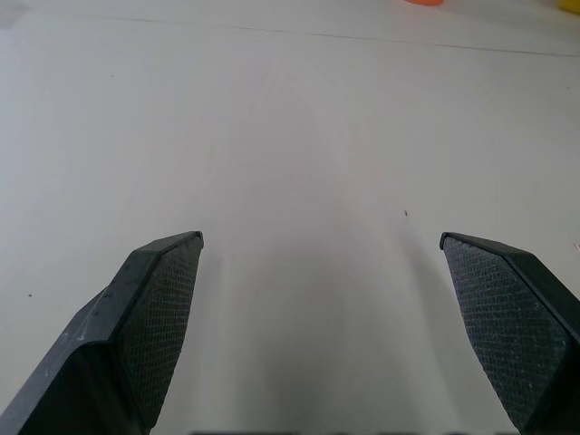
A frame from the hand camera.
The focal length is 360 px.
If I'm looking through this camera, how far away is the surface at column 50, row 362?
2.2 in.
Depth of the surface at column 408, row 416 from the viewer?
4.0 in.
Give me the range from the camera to the surface at column 422, row 387.
4.2 in.
Next: the surface at column 528, row 332 or the surface at column 315, row 176, which is closer to the camera?
The surface at column 528, row 332.
For this image, determine the depth of the surface at column 257, row 298.
4.7 in.
If you stretched a string from the surface at column 528, row 332 straight to the surface at column 422, row 387, how long would it be?
2.1 in.
